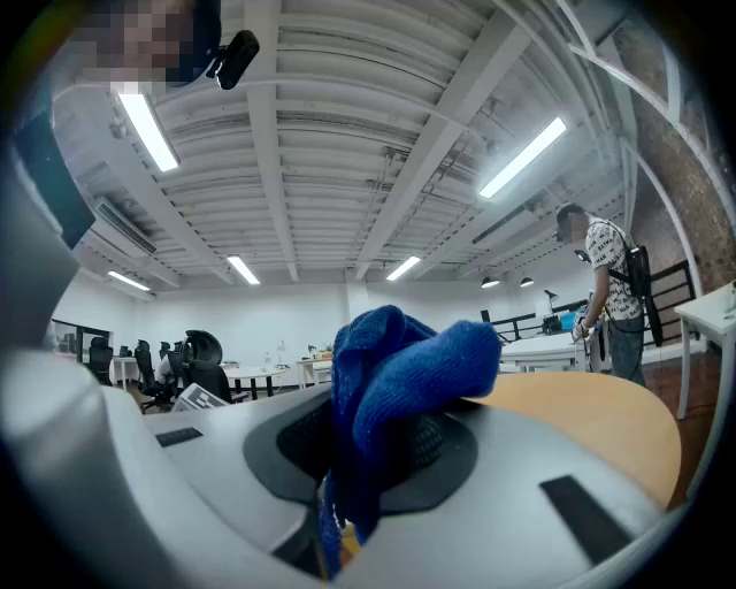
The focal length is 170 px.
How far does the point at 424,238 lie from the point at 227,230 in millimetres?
3658

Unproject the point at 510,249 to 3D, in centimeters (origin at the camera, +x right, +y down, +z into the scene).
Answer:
(314.1, -96.6, 313.2)

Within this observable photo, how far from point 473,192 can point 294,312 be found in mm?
4089

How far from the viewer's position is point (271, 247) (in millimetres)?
3027

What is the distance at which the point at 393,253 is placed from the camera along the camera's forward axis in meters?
3.767

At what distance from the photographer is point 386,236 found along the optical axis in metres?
2.740

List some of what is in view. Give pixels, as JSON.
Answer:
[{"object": "blue cloth", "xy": [403, 379]}]

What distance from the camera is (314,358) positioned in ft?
11.118

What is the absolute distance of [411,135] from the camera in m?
1.407

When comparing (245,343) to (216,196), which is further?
(245,343)

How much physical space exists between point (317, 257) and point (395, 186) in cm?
218.0

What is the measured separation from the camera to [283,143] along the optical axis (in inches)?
51.23

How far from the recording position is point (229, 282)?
3.310 meters

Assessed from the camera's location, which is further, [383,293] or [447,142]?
[383,293]

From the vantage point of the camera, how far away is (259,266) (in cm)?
358.0

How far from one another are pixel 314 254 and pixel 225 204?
189.3cm

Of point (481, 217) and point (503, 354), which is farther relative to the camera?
point (481, 217)

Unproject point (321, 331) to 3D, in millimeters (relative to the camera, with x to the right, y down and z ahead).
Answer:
(-1028, 875, 3765)
